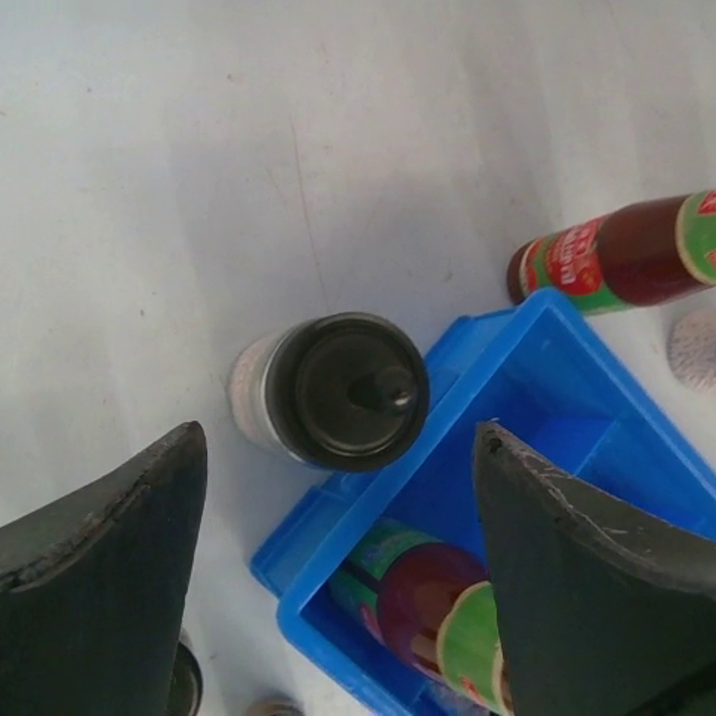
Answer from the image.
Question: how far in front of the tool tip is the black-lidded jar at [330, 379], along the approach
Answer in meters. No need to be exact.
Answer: 0.06

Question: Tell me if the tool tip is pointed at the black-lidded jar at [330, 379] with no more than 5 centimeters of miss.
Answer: no

